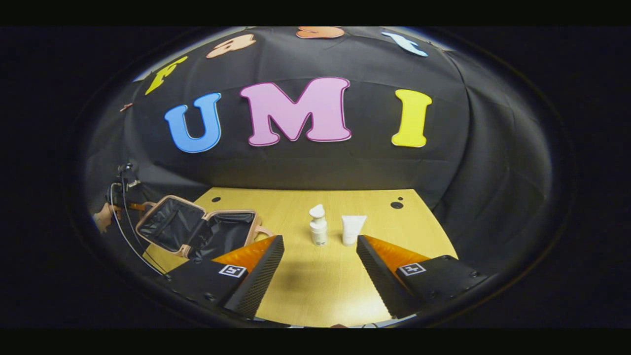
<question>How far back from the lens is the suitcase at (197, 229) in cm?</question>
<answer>34.9 centimetres.</answer>
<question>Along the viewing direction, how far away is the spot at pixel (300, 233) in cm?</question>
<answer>47.8 centimetres.</answer>
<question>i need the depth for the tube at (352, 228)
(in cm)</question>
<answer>36.4 centimetres.</answer>
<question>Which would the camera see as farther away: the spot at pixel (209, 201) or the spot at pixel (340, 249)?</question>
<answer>The spot at pixel (209, 201).</answer>
